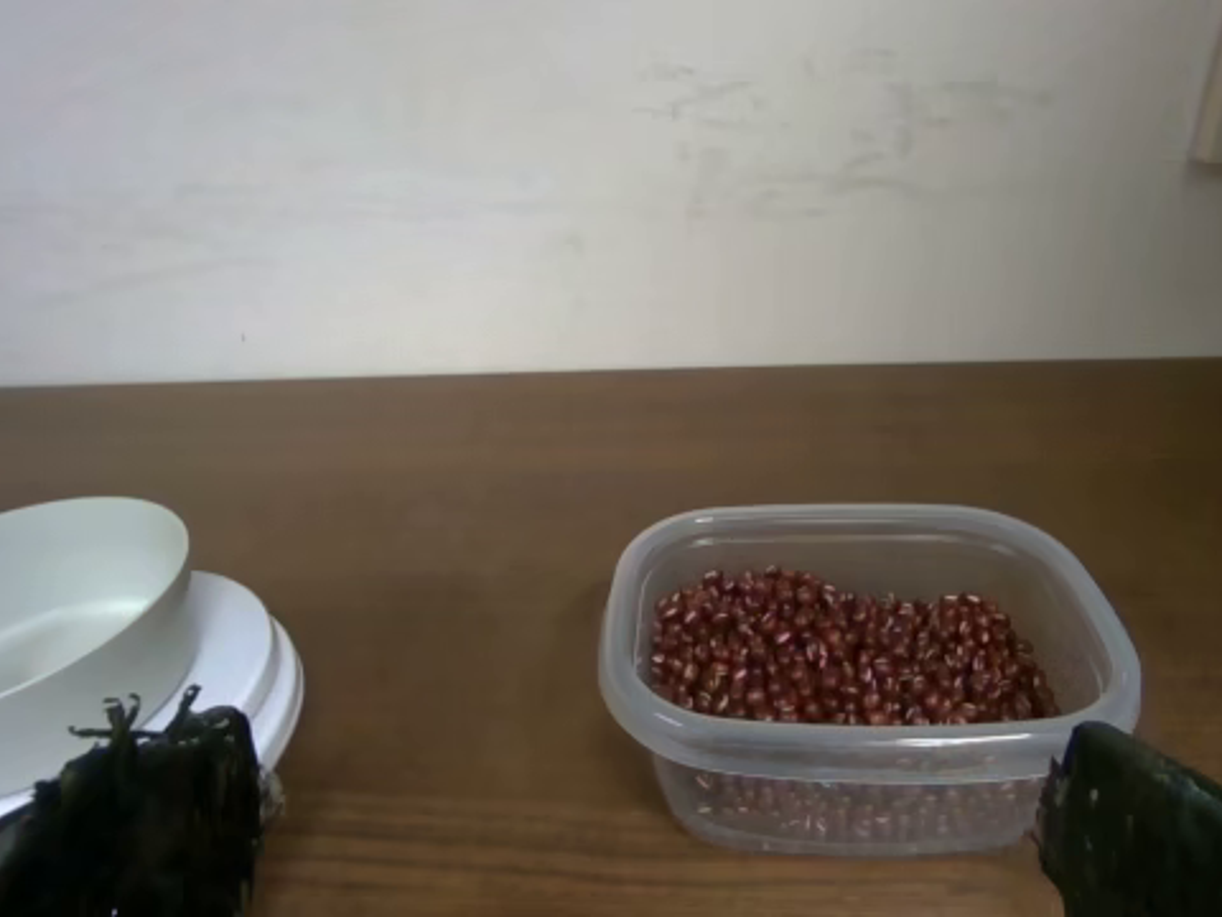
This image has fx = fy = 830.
The physical width of the bowl at column 782, row 788 comes out to 15.5 cm.
The distance between the lens and the bowl at column 782, row 788 is 24.0 cm.
